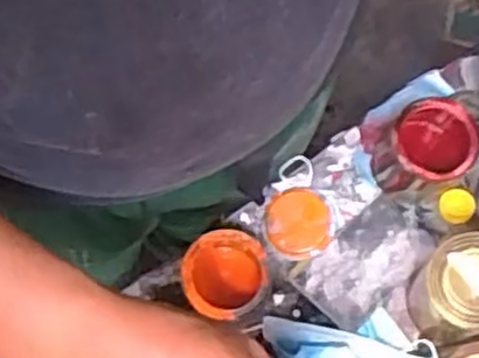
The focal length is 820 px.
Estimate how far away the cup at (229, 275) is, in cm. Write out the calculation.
Opposite edges: (223, 228), (223, 321)
Physical size ~ 7.8 cm
Size in pixels = 321 - 228 = 93 px
Distance = focal length * physical size / size in pixels = 820 * 7.8 / 93 = 68.8 cm
